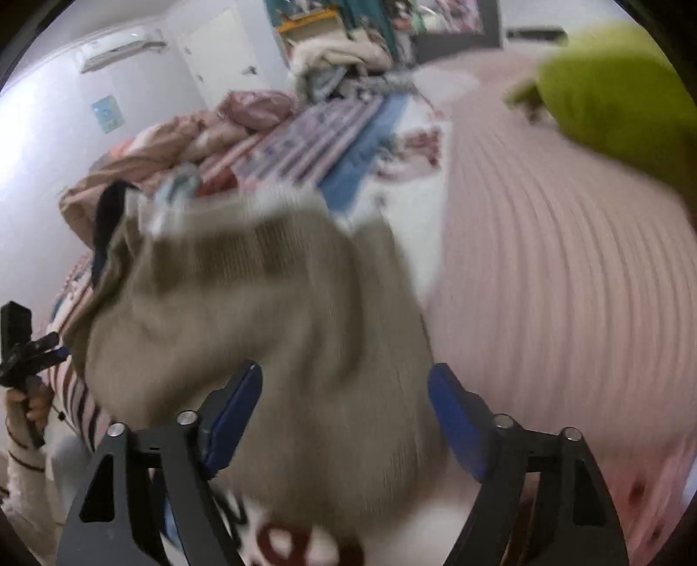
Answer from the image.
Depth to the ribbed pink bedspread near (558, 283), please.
I'd say 101 millimeters.
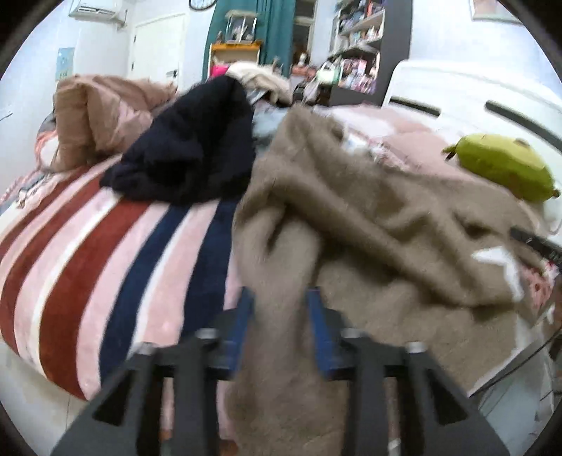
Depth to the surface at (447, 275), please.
I'd say 167 millimeters.
